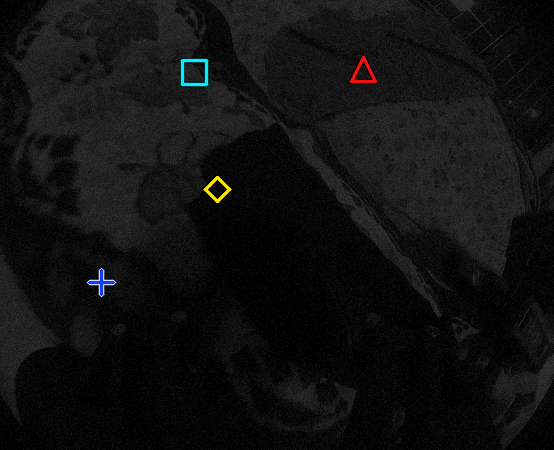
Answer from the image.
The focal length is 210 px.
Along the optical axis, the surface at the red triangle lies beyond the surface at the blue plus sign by 10.5 in.
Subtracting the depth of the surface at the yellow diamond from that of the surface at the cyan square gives 5.8 in.
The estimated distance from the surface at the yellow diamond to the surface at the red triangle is 17.8 in.
